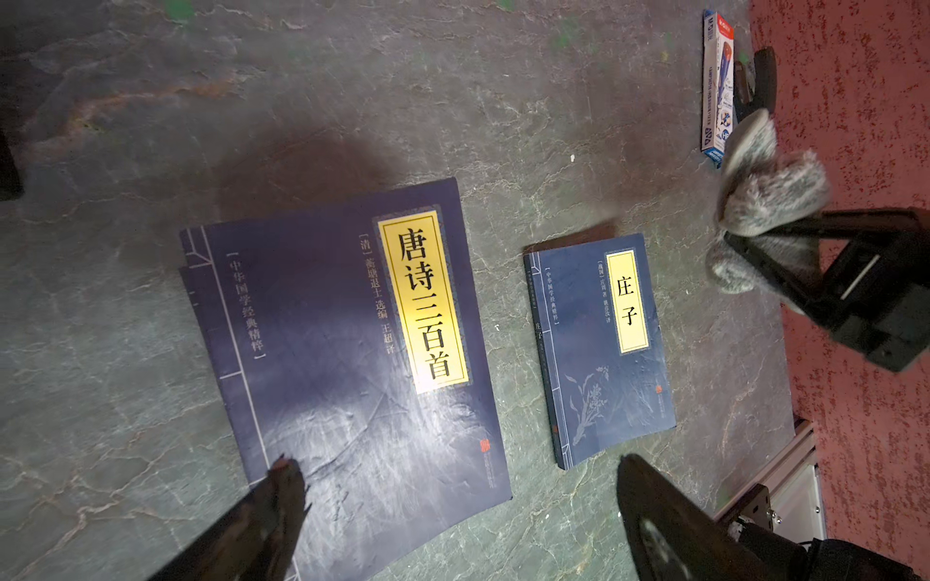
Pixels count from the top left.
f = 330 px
Relative to the end effector, the fuzzy grey cloth at (764, 196) falls on the right.
Relative to the end effector, the book at (603, 346) falls on the right.
The fuzzy grey cloth at (764, 196) has a depth from the camera of eight inches.
For the fingertips to be even with the book at (603, 346), the arm must advance eight inches.
